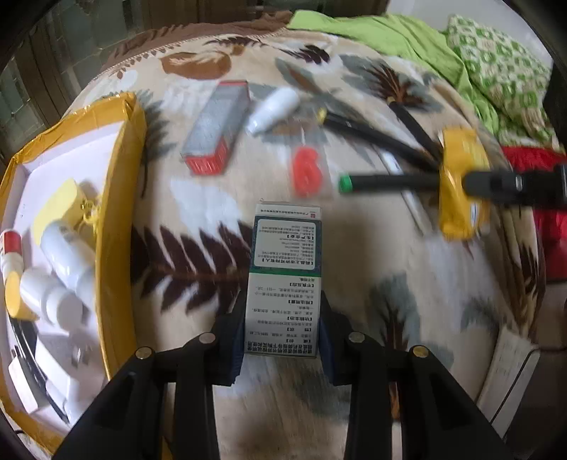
Ignore everything else; how wide is the green-and-white medicine box? Report lengths in cm.
Approximately 3.3 centimetres.
Depth of the green-and-white medicine box from the viewer? Report lengths in cm.
Approximately 9.7 centimetres.
Not the pixel distance, the real one: how far is the green-and-white medicine box at (285, 279) from the yellow-rimmed tray at (121, 198)? Report lengths in cm.
Approximately 11.9 centimetres.
Can you tell how far the yellow-rimmed tray is from the camera? Report lengths in cm.
Approximately 11.5 centimetres.
